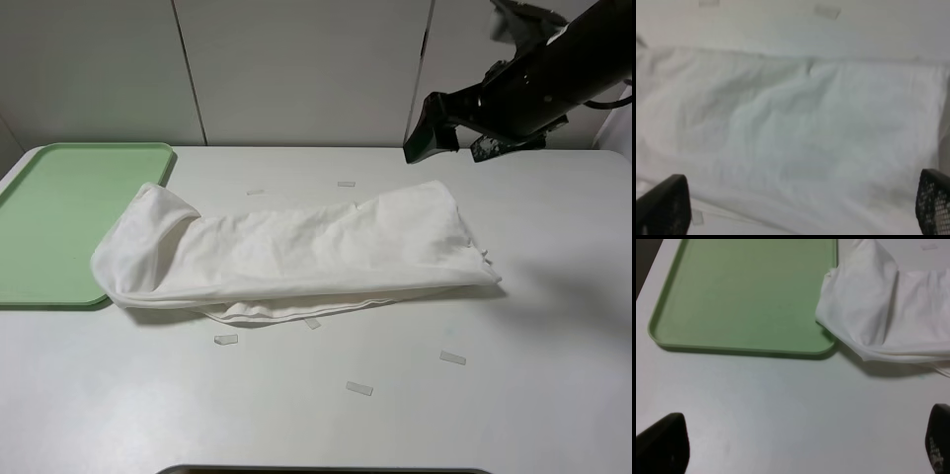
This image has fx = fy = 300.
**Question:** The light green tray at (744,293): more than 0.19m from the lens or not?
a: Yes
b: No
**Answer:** a: Yes

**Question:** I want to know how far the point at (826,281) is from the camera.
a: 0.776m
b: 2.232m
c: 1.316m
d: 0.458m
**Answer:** d: 0.458m

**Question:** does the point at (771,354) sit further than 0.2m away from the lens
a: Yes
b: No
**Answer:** a: Yes

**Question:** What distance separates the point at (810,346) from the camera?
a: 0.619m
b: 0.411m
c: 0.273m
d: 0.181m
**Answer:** b: 0.411m

